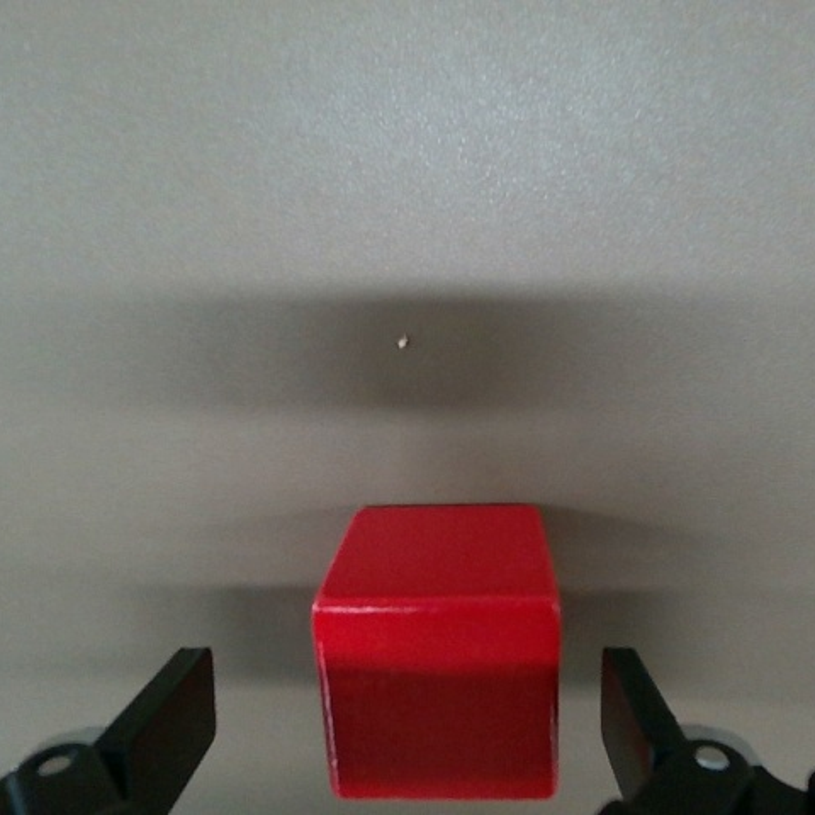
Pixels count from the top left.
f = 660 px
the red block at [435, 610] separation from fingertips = 1.7 in.
